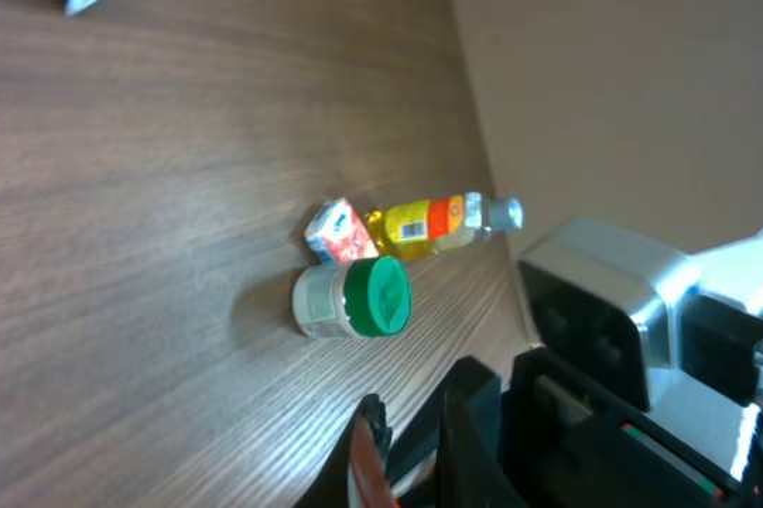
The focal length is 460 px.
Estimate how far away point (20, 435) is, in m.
0.223
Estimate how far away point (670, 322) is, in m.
0.109
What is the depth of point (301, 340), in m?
0.395
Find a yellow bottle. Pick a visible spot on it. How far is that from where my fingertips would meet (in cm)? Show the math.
Where the fingertips would meet: pixel (409, 417), depth ≈ 9.5 cm
Yellow bottle: pixel (430, 226), depth ≈ 46.3 cm
Forward = object depth − fingertip depth = 46.3 − 9.5 = 36.8 cm
Right of the fingertips ≈ 1.8 cm
Down from the fingertips ≈ -6.3 cm
Straight-line distance = √(forward² + right² + down²) = √(36.8² + 1.8² + (-6.3)²) = 37.4 cm
